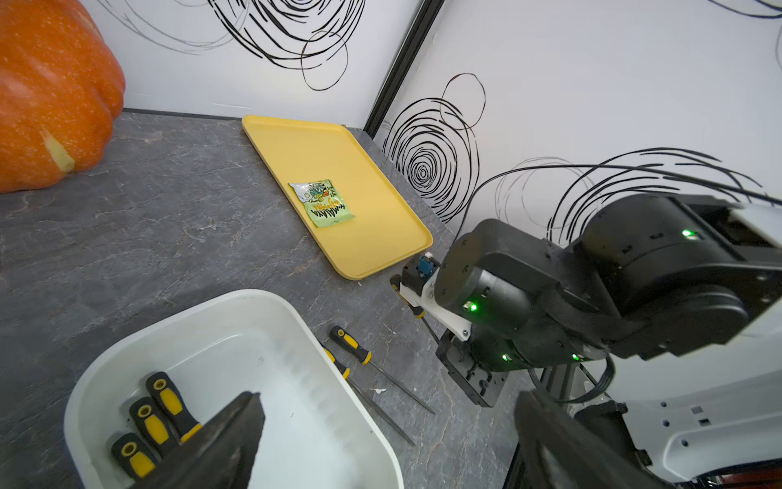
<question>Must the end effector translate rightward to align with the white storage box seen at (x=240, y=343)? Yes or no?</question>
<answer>No.</answer>
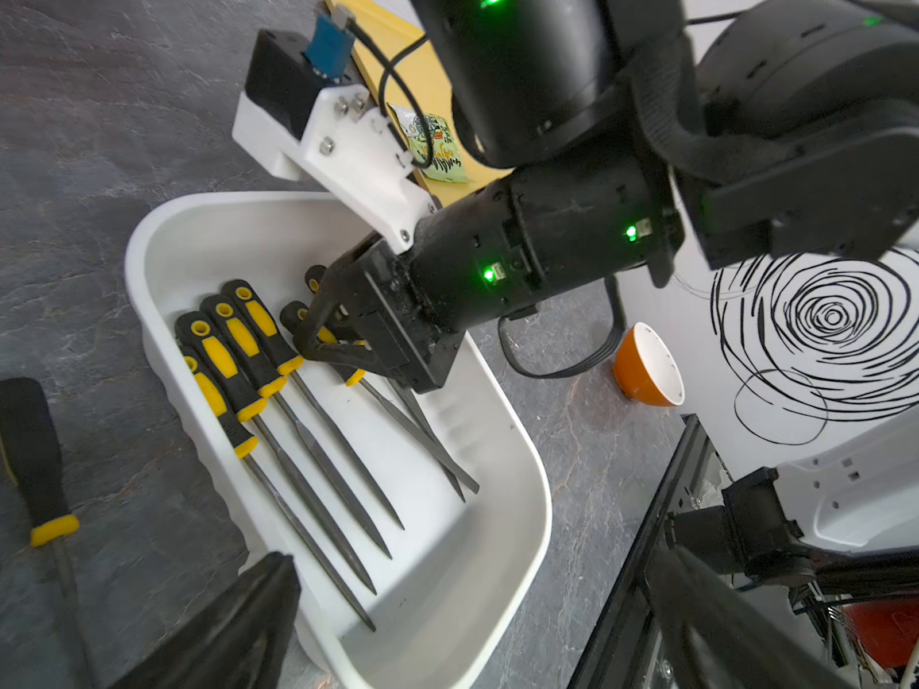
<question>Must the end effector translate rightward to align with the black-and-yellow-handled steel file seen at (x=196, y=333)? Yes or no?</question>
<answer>No.</answer>
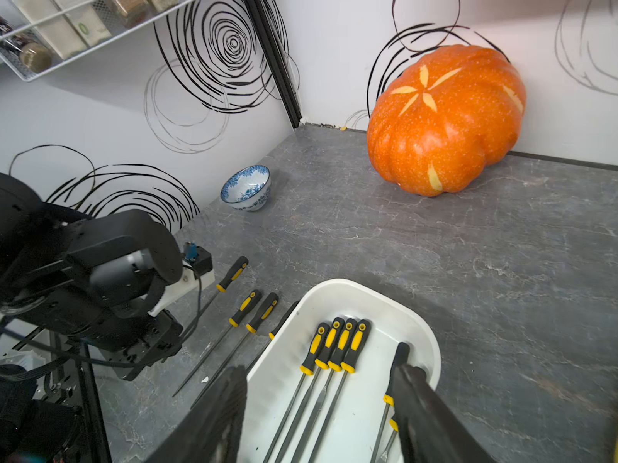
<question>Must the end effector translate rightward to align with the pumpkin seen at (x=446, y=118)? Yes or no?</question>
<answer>Yes.</answer>
